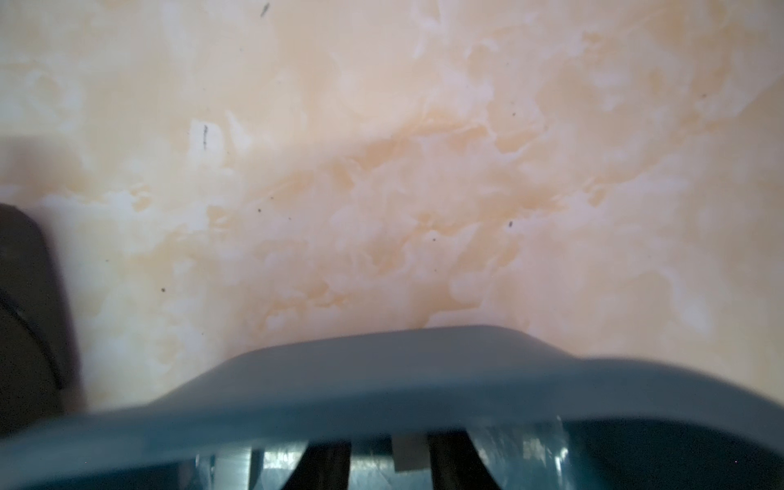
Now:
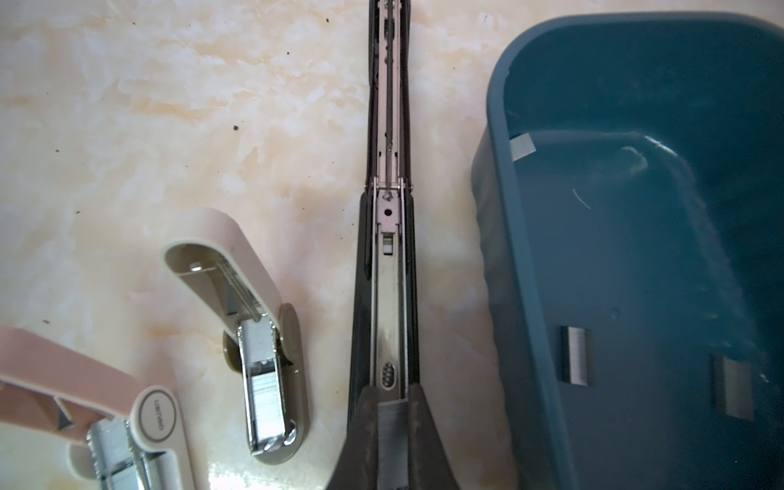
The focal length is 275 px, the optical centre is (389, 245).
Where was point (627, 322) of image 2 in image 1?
out of view
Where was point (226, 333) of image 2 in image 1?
out of view
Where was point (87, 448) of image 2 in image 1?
out of view
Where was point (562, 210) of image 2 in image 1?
out of view
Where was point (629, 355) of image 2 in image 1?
out of view
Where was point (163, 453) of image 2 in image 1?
out of view
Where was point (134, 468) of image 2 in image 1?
out of view
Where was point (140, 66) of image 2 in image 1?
out of view
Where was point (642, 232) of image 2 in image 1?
out of view
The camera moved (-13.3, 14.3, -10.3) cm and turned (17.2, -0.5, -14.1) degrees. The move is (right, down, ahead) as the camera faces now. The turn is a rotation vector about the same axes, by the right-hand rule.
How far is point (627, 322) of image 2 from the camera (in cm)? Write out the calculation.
Match in image 1: out of view, so can't triangulate
Depth by eye ≈ 15.1 cm
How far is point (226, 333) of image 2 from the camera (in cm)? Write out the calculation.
Match in image 1: out of view, so can't triangulate
Depth by eye ≈ 12.1 cm
